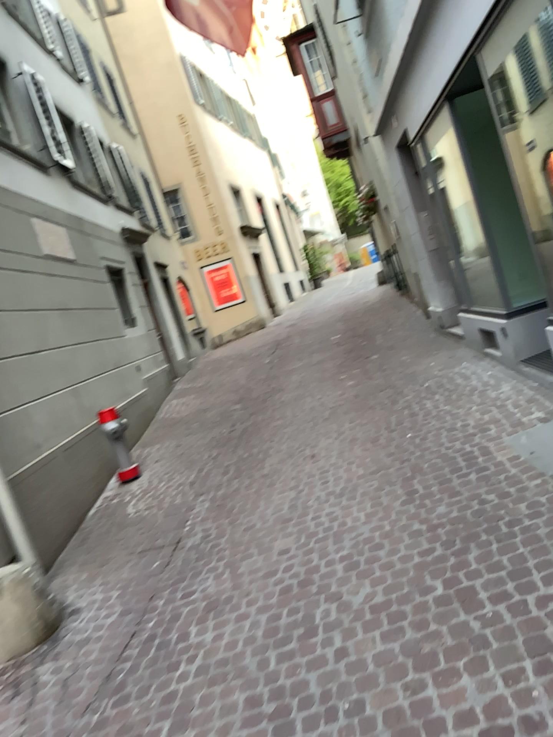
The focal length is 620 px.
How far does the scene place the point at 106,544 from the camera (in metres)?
4.72

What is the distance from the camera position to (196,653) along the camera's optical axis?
2951 mm

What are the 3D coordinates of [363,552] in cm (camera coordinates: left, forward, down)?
(-44, 322, 97)

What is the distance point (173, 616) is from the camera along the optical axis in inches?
133

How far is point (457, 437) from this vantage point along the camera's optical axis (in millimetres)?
4289

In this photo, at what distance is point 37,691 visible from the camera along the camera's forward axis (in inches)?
123

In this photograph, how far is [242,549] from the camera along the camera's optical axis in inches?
152

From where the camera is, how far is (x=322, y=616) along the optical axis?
281 cm

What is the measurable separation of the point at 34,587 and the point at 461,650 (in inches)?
102

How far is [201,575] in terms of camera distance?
3721mm

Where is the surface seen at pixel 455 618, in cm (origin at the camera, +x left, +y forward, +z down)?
(-69, 241, 99)

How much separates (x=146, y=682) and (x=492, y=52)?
405 centimetres

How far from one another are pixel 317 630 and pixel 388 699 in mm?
599

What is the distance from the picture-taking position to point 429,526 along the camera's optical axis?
3.19 meters

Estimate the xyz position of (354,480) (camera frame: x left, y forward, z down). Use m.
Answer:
(-0.53, 4.27, 0.79)
